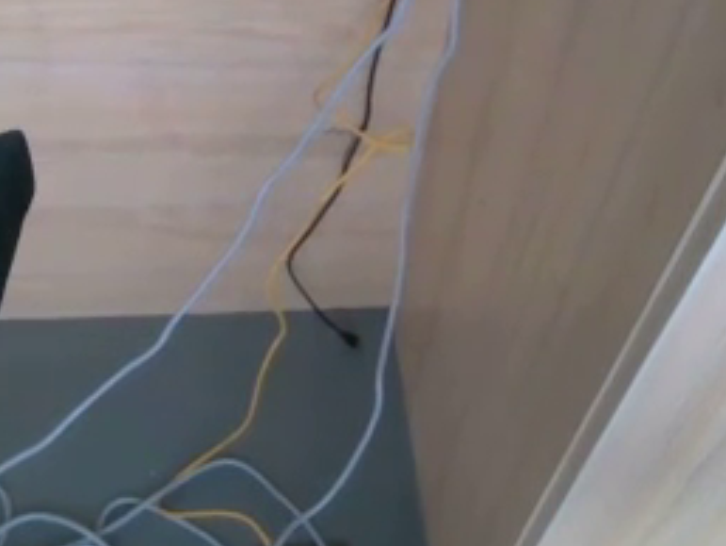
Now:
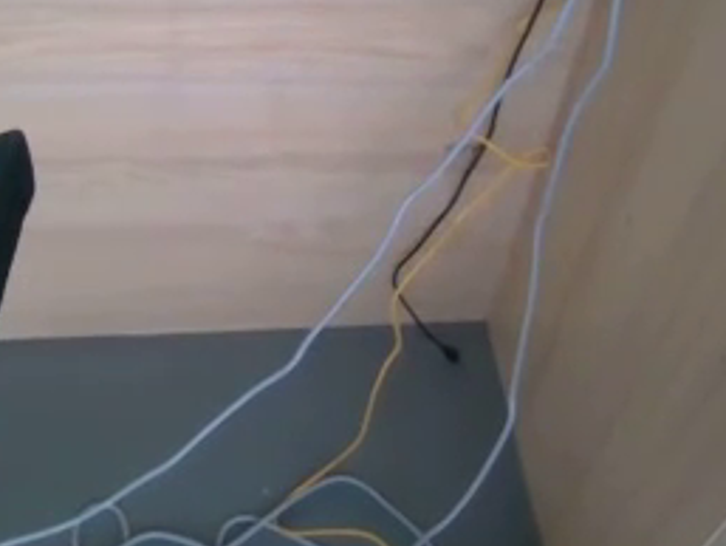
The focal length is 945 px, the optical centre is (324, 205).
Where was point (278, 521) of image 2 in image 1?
[160, 503]
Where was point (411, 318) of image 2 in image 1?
[306, 303]
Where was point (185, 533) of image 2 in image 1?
[65, 514]
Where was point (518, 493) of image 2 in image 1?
[408, 479]
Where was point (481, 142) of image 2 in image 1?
[351, 125]
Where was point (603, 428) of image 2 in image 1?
[462, 411]
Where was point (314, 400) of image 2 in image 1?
[208, 384]
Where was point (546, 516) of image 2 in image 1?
[427, 501]
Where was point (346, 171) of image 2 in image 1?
[226, 154]
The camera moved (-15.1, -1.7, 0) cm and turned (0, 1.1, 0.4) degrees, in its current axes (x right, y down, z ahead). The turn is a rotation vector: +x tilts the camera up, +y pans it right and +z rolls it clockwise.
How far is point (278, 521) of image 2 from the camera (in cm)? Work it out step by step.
Same point in image 1: (160, 503)
Lens distortion: small
Corrected for the turn = (160, 503) rotated by (0, -1.1, -0.4) degrees = (143, 505)
Parallax in x = 143 - 278 = -135 px
Pixels from centre = 143 - 324 = -181 px
Depth = (focal length * move right - pixels from centre * move ahead) / parallax = (945 * (-15.1) - (-181) * 0) / (-135) = (-14269.5 - 0) / (-135) = -14269.5 / (-135) = 105.7 cm
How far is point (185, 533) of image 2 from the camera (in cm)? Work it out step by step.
Same point in image 1: (65, 514)
Lens distortion: small
Corrected for the turn = (65, 514) rotated by (0, -1.1, -0.4) degrees = (48, 518)
Parallax in x = 48 - 185 = -137 px
Pixels from centre = 48 - 324 = -276 px
Depth = (focal length * move right - pixels from centre * move ahead) / parallax = (945 * (-15.1) - (-276) * 0) / (-137) = (-14269.5 - 0) / (-137) = -14269.5 / (-137) = 104.2 cm
